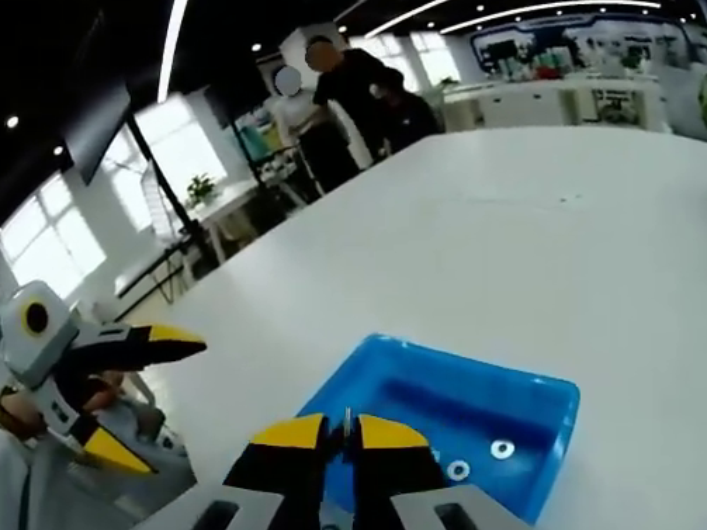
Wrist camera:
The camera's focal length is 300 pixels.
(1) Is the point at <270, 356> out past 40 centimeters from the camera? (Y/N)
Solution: N
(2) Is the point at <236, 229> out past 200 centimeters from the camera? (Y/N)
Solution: Y
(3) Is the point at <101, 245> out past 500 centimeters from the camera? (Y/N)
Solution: N
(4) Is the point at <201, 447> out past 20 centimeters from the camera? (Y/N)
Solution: Y
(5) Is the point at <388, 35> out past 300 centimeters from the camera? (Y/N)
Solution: Y
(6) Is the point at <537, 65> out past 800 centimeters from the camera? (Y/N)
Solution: N
